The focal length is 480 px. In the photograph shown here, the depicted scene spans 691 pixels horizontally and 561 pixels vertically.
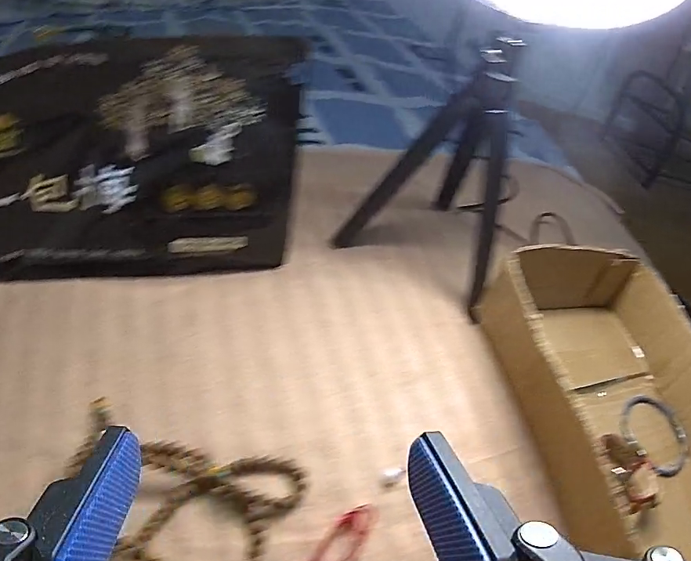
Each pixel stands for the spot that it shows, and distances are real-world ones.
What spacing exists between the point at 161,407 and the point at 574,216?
19.39 inches

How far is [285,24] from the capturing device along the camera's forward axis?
82.9 cm

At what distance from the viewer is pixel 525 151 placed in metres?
0.64

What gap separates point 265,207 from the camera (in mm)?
316

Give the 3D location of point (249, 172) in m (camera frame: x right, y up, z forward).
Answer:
(-0.060, 0.070, 0.301)

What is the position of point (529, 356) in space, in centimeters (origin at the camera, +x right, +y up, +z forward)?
(11.8, -4.6, 29.0)

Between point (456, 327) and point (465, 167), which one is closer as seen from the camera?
point (456, 327)

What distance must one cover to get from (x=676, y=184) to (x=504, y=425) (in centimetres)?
210.2

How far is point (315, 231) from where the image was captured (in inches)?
15.24

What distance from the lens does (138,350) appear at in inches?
10.69

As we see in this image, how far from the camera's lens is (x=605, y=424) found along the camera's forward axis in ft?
1.02

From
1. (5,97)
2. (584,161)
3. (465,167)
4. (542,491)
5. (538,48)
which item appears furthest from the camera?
(538,48)

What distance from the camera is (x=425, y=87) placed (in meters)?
0.74

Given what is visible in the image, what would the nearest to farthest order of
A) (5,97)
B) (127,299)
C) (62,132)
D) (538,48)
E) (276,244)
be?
(5,97)
(62,132)
(127,299)
(276,244)
(538,48)

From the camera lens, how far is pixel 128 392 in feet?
0.82

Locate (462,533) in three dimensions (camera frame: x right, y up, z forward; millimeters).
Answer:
(24, -47, 81)

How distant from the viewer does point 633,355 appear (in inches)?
14.58

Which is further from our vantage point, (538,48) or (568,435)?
(538,48)

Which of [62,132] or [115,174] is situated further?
[115,174]

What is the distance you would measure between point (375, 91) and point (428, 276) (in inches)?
15.56

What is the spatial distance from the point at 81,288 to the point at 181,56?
0.17m

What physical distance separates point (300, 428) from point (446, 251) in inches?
8.53

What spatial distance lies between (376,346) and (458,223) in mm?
184
